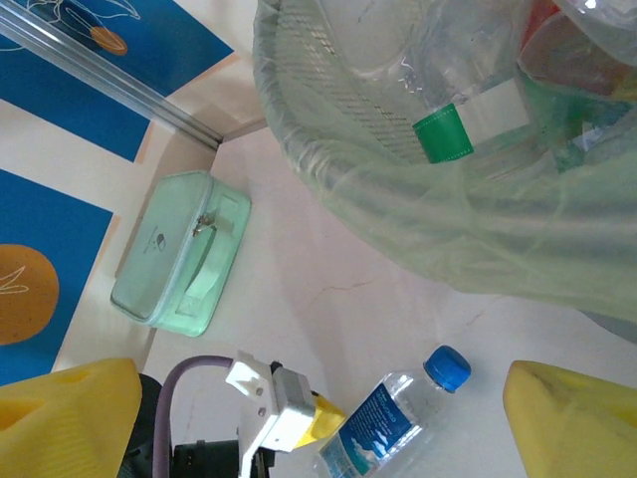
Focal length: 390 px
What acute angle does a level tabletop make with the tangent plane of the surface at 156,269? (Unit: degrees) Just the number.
2

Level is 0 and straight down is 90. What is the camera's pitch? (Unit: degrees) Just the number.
41

